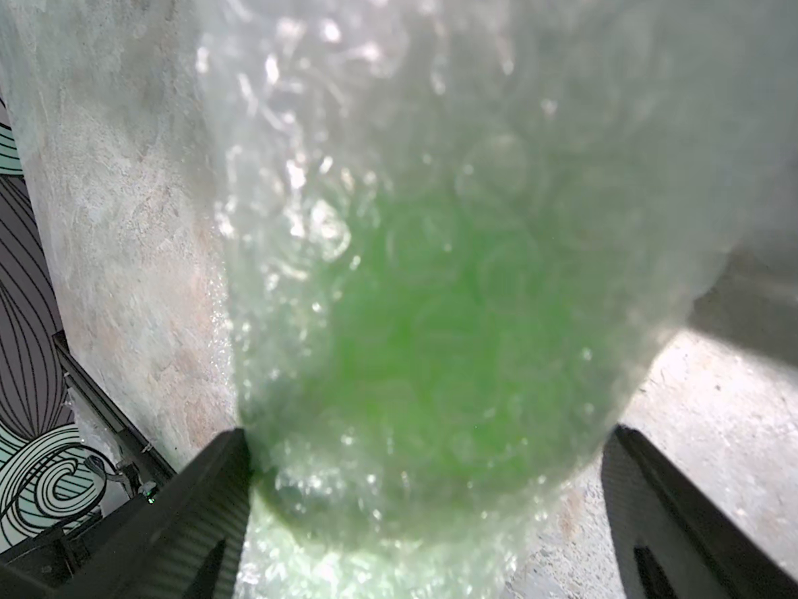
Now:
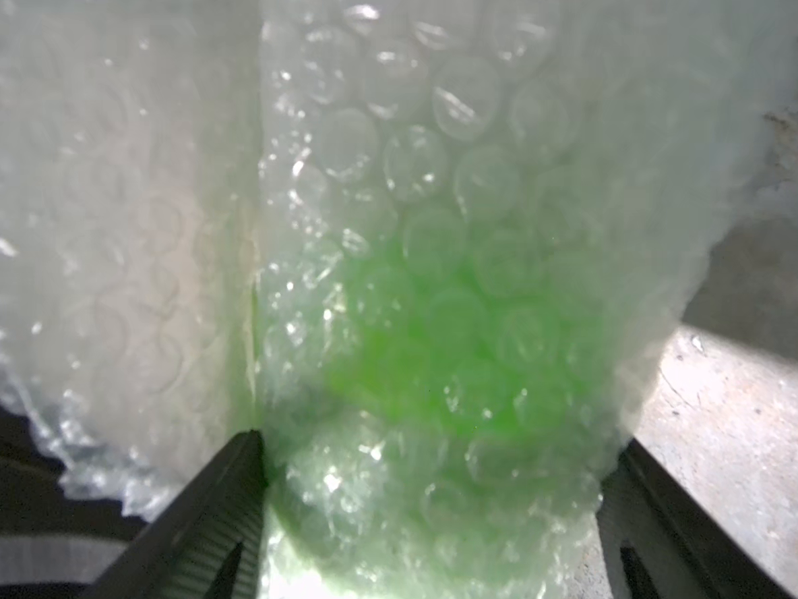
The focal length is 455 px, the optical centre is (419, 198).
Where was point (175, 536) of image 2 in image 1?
on the gripper
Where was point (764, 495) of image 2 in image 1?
[731, 472]
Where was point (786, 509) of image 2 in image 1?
[752, 486]
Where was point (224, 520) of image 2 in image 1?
on the gripper
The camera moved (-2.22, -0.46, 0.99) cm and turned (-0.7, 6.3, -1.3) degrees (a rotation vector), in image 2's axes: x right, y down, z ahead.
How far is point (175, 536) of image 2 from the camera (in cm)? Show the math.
Match in image 1: it moves with the camera, so can't triangulate
Estimated depth ≈ 6.8 cm
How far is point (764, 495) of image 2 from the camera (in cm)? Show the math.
Match in image 1: (731, 472)
Lens distortion: small, but non-square pixels can throw off triangulation
Estimated depth ≈ 11.2 cm
